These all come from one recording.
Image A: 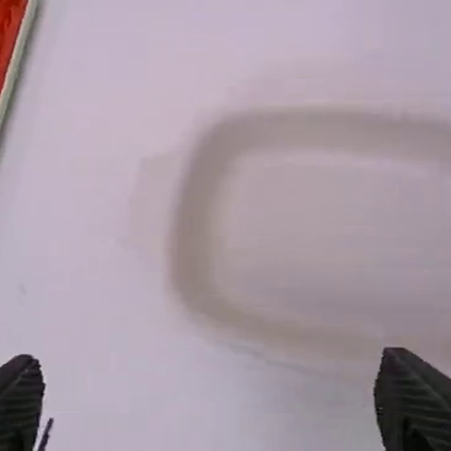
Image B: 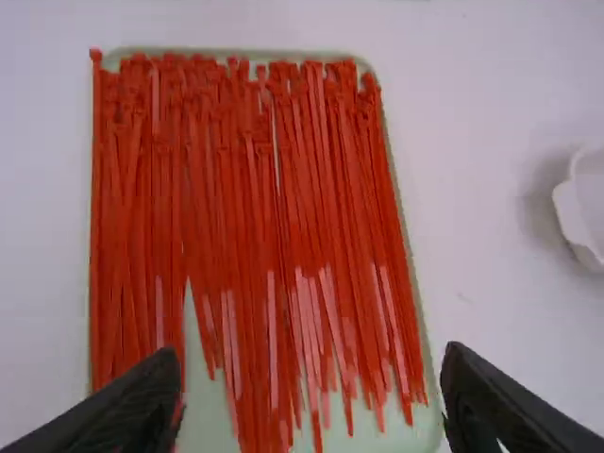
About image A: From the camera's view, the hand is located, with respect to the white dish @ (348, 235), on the left.
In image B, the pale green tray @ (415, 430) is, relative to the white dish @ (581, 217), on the left.
